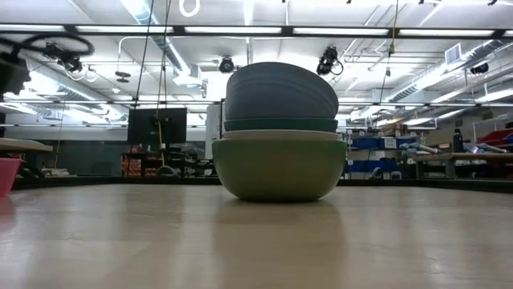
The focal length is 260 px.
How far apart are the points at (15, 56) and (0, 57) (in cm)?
1.6
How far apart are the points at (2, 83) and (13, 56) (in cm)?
6.7
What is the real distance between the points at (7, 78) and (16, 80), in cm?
1.6
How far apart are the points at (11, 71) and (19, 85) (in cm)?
2.8
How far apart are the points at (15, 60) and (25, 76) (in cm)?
2.5
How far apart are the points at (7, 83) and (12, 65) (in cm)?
1.9
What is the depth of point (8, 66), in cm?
25.7
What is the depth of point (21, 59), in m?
0.30
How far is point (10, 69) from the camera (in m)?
0.26
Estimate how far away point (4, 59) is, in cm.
29.3
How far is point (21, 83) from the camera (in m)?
0.29
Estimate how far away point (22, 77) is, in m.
0.28
